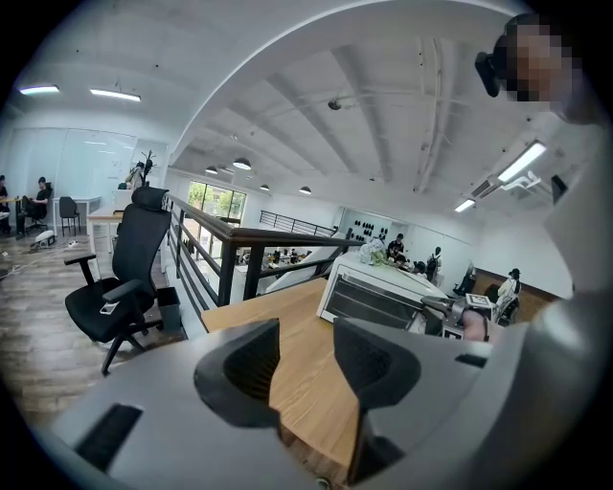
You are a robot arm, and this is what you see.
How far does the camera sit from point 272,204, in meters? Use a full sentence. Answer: Point 272,204 lies at roughly 6.948 m from the camera.
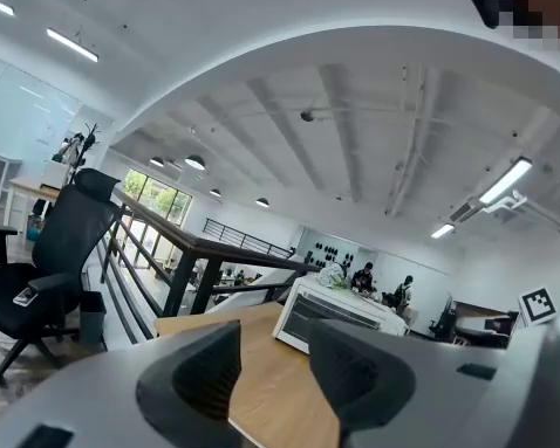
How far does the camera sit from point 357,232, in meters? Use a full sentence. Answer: Point 357,232 lies at roughly 5.796 m from the camera.
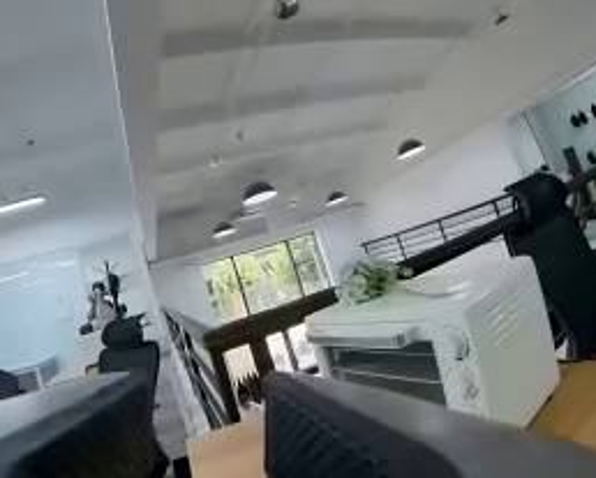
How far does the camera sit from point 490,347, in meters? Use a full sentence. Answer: Point 490,347 lies at roughly 0.518 m from the camera.
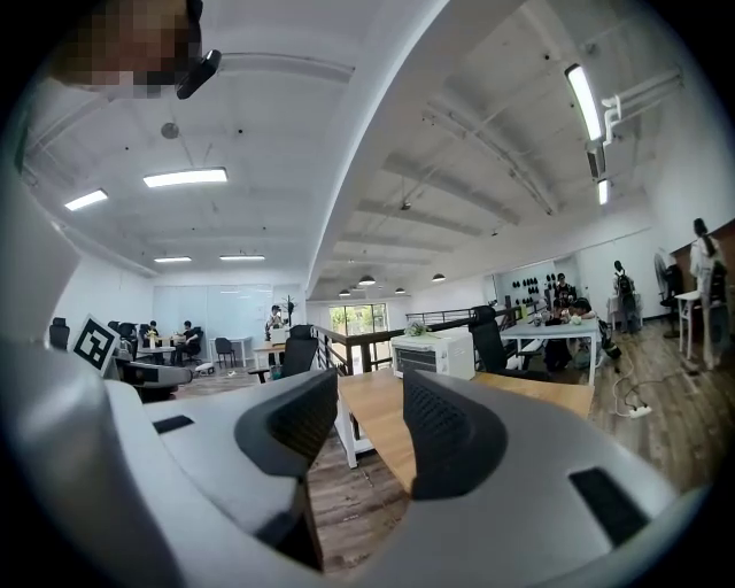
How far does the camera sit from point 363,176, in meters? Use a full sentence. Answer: Point 363,176 lies at roughly 1.150 m from the camera.
